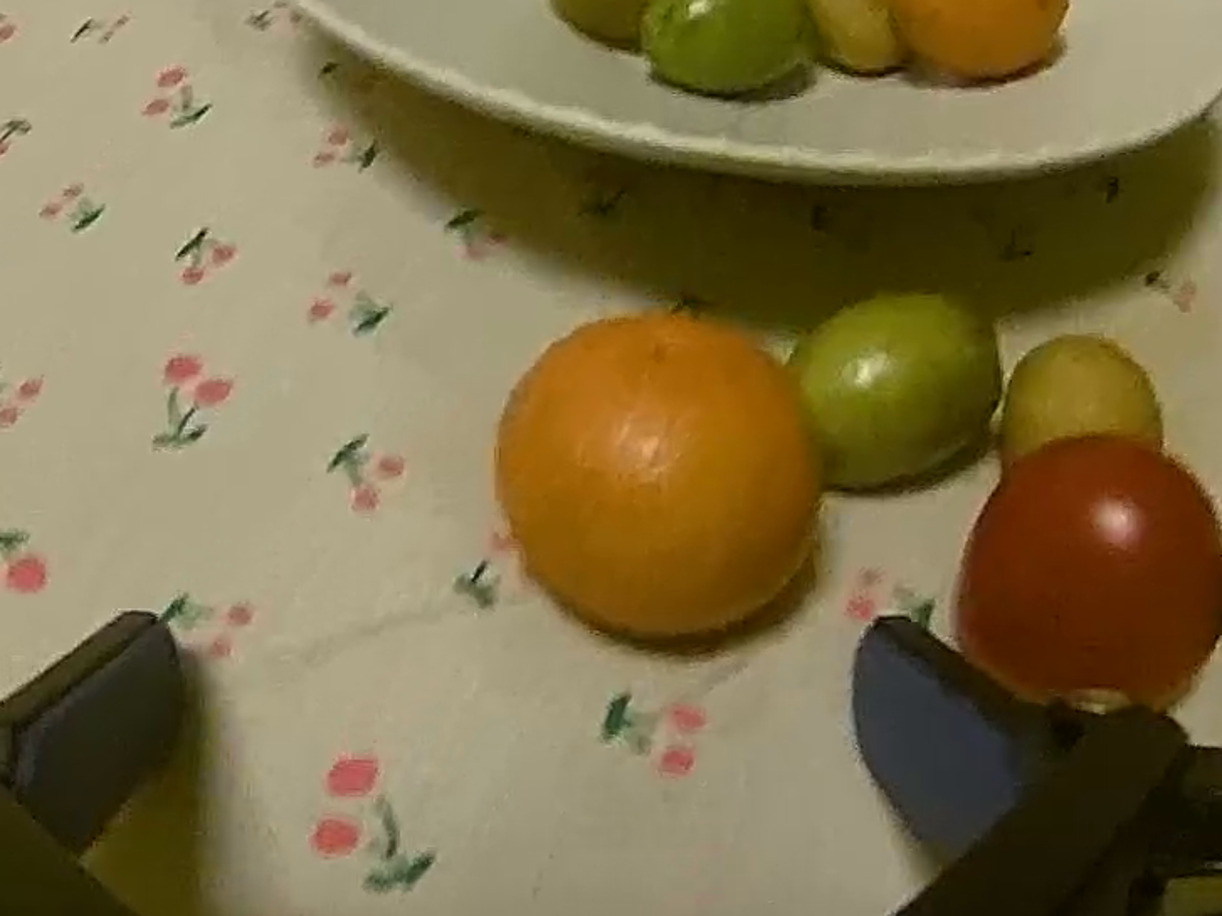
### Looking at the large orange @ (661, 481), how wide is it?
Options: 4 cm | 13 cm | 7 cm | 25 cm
4 cm

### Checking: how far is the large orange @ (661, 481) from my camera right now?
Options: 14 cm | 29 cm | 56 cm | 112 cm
14 cm

